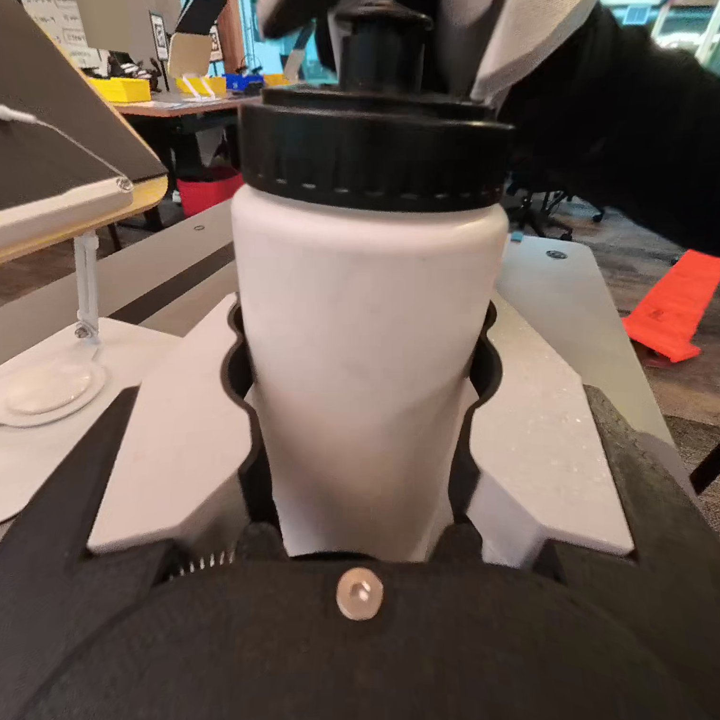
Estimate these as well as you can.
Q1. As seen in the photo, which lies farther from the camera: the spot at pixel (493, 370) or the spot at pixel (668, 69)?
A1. the spot at pixel (668, 69)

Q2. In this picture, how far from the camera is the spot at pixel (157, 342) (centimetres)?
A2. 42.6 centimetres

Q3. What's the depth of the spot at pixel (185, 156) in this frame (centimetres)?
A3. 252.9 centimetres

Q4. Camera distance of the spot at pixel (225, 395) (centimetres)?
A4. 8.6 centimetres

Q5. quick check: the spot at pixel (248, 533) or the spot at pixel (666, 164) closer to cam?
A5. the spot at pixel (248, 533)

